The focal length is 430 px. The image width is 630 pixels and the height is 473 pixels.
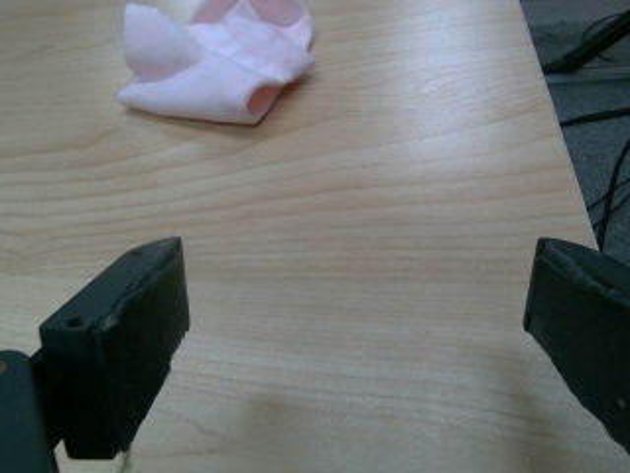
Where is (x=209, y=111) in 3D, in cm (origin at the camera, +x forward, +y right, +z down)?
(19.6, -4.8, -5.7)

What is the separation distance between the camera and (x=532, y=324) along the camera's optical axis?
98mm

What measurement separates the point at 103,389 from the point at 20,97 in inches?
10.15

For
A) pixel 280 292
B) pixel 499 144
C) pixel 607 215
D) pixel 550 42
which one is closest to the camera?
pixel 280 292

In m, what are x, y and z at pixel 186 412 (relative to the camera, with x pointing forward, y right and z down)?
(0.118, -0.035, 0.049)

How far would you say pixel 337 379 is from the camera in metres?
0.117

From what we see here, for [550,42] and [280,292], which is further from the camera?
[550,42]

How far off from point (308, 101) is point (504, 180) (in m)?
0.097

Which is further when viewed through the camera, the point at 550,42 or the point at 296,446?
the point at 550,42

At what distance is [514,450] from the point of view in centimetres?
9.9

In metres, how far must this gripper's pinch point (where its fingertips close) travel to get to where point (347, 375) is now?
0.032

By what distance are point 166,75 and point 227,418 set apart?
0.548 ft

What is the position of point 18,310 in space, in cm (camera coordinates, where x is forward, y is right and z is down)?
(15.1, -10.4, 2.6)

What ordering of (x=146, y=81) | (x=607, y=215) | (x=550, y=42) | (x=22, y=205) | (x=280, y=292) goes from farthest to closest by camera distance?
1. (x=550, y=42)
2. (x=607, y=215)
3. (x=146, y=81)
4. (x=22, y=205)
5. (x=280, y=292)

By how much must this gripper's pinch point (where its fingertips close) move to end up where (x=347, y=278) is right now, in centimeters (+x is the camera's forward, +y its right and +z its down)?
(2.4, 0.0, 0.7)

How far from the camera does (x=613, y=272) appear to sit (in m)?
0.074

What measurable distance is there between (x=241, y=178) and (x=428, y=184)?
0.243 feet

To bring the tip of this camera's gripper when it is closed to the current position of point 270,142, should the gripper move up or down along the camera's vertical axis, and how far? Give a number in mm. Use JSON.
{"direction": "up", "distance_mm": 47}

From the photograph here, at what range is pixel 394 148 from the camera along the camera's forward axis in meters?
0.171

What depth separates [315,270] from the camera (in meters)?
0.140

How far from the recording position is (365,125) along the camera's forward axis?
0.599 feet

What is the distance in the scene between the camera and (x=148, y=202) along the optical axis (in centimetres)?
17.5

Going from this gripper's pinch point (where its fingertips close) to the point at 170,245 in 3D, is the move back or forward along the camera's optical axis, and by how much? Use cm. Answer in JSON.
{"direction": "back", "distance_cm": 2.0}

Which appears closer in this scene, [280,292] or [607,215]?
[280,292]

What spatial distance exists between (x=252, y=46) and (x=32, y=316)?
15.6 cm

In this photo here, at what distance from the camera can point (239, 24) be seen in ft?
0.745

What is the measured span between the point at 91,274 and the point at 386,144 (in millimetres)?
122
